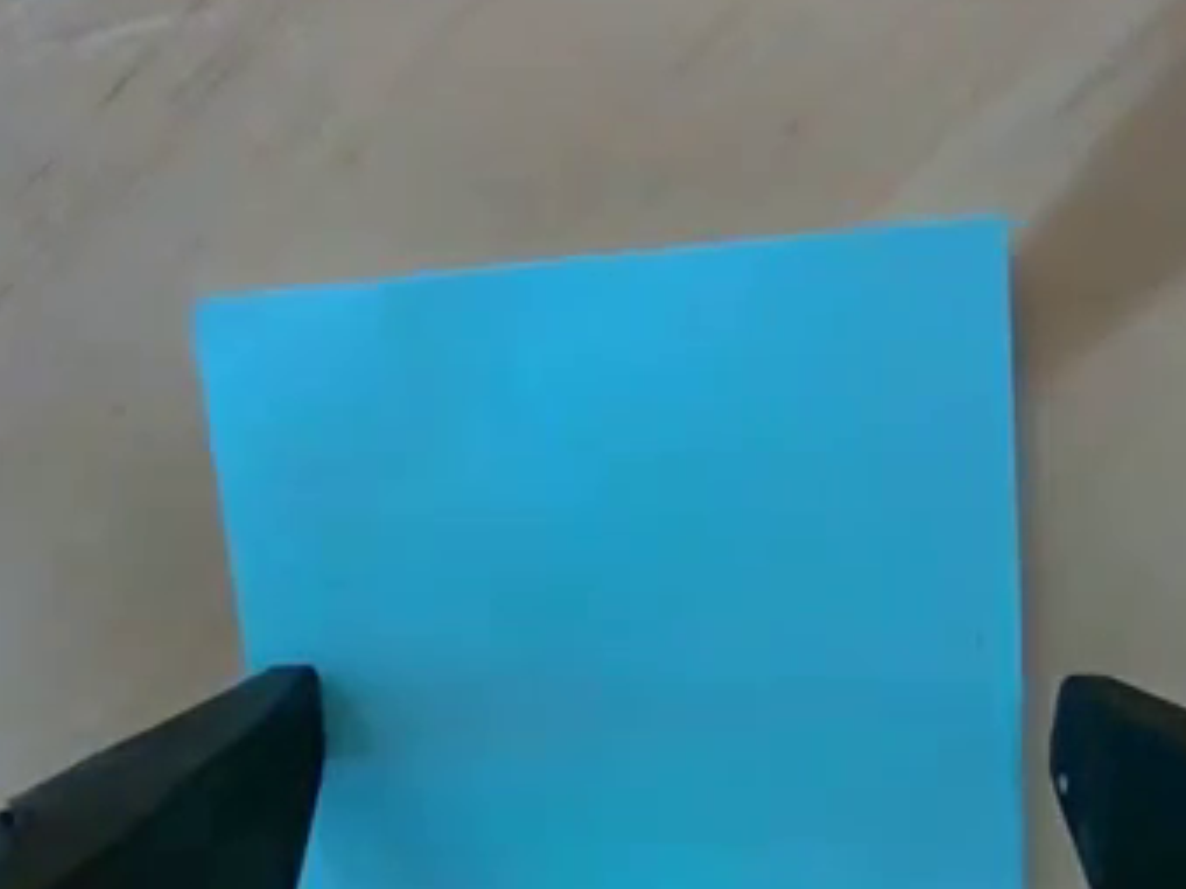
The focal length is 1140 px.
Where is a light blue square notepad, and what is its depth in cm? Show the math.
Location: (620, 481)
Edges: (255, 666), (1017, 585)
Size in pixels = sqrt((1017 - 255)**2 + (666 - 585)**2) = 766 px
Real size ~ 7.7 cm
Depth = focal length * real size / size in pixels = 1140 * 7.7 / 766 = 11.5 cm
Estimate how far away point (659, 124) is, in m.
0.11
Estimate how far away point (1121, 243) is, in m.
0.11
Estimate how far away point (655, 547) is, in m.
0.11
